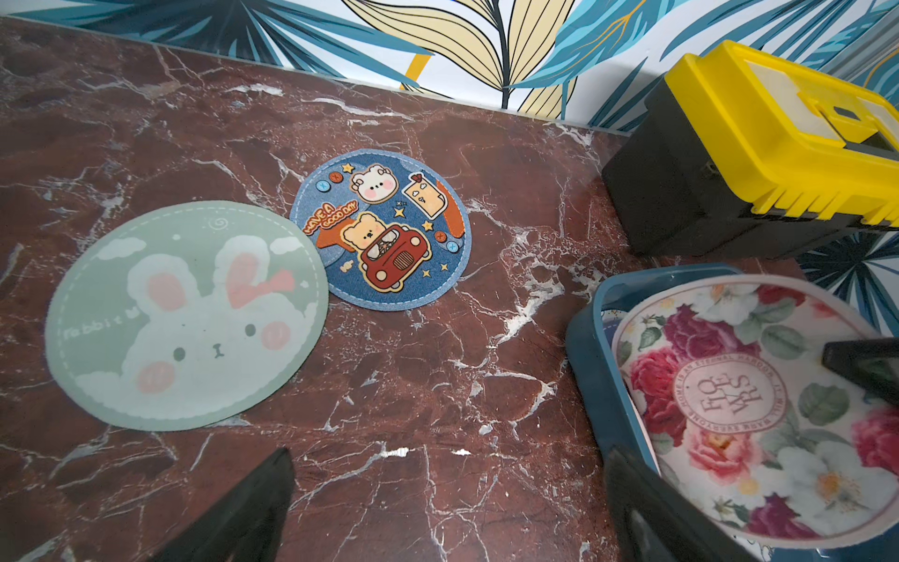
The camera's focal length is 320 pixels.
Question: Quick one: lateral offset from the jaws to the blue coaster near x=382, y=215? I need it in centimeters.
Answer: Left by 6.9 cm.

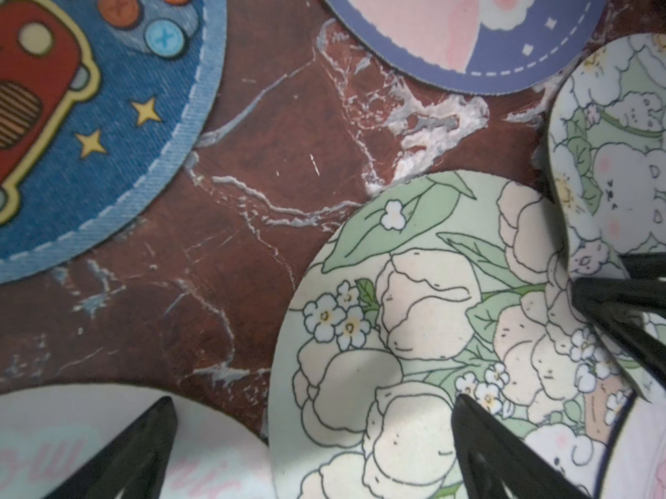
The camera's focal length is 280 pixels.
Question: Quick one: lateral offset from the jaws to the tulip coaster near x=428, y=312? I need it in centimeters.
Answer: Right by 5.0 cm.

